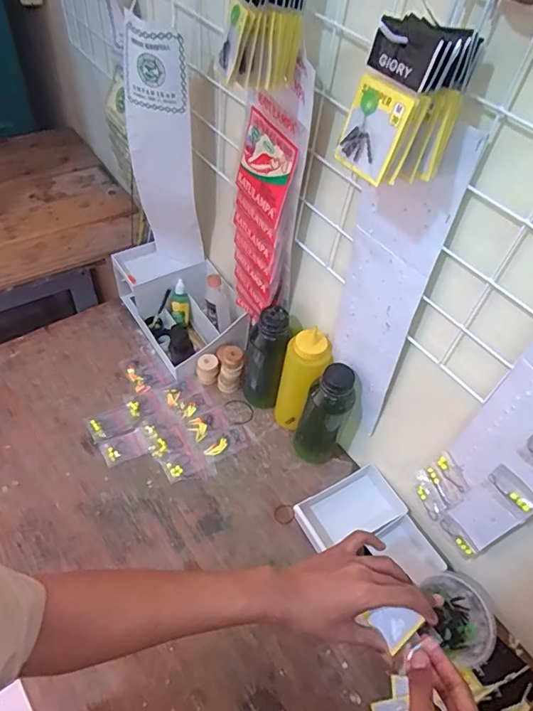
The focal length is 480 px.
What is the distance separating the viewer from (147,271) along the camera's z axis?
875mm

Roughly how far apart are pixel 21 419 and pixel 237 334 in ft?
1.17

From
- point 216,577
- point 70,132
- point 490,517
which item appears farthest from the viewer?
point 70,132

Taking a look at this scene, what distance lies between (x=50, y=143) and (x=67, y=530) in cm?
78.9

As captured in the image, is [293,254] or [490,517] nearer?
[490,517]

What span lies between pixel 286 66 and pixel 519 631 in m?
0.69

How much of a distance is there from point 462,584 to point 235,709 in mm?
303

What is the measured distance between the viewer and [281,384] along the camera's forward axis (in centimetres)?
70.8

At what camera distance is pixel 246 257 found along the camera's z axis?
677 millimetres

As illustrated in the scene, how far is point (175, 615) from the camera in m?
0.41

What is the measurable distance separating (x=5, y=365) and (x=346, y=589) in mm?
645

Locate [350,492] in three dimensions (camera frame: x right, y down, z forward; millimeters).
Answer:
(122, 198, 698)

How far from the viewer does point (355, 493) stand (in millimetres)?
695

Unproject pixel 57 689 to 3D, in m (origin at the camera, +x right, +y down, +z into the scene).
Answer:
(-0.230, 0.366, 0.529)

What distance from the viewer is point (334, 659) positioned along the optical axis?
1.893 feet

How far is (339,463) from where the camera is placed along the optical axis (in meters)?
0.73

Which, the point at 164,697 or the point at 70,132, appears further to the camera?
the point at 70,132

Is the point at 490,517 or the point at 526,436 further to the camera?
the point at 490,517

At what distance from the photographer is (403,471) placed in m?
0.65

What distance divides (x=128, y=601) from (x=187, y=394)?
39.5 cm

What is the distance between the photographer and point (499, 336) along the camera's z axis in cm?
43.5

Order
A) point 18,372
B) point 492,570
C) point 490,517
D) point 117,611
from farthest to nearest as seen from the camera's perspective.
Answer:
point 18,372 > point 492,570 > point 490,517 > point 117,611

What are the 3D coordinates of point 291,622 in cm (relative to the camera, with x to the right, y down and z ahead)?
(2.3, 24.3, 43.8)
